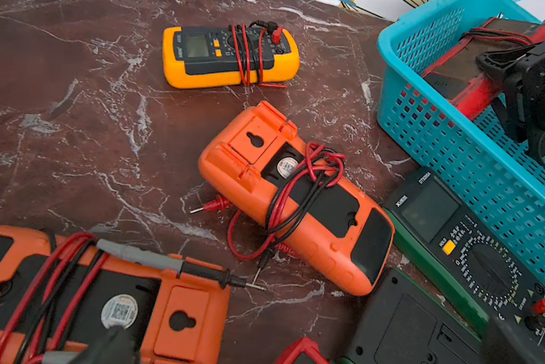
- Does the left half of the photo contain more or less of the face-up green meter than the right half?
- Less.
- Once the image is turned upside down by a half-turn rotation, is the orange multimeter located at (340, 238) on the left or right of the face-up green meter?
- Right.
